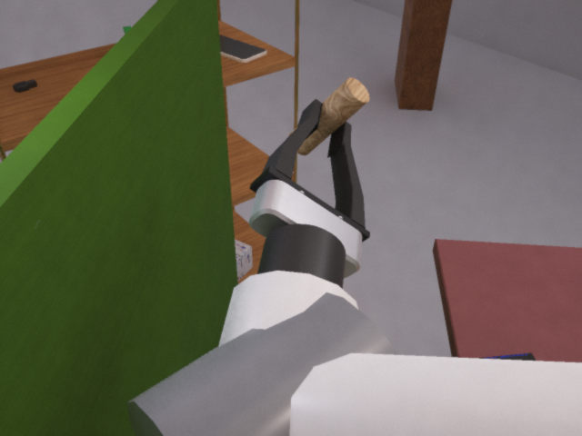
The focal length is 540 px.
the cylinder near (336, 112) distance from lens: 42.2cm
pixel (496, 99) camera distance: 295.2cm
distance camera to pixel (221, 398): 23.0cm
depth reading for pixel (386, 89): 304.5cm
